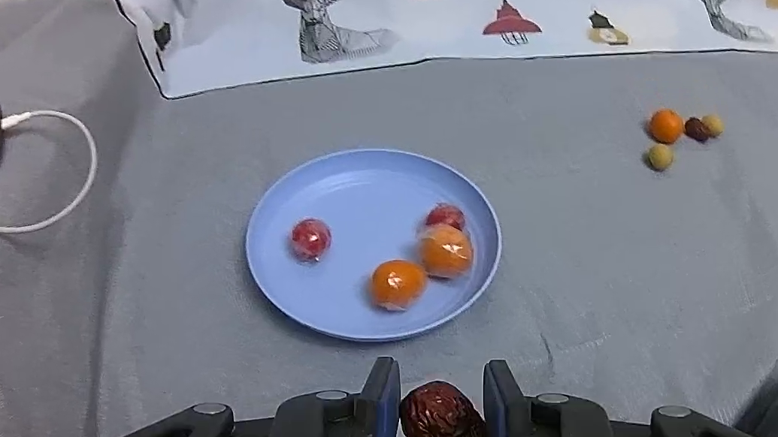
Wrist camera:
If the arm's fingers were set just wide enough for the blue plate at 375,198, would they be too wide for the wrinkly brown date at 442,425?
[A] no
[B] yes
B
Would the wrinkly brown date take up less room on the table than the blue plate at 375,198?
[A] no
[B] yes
B
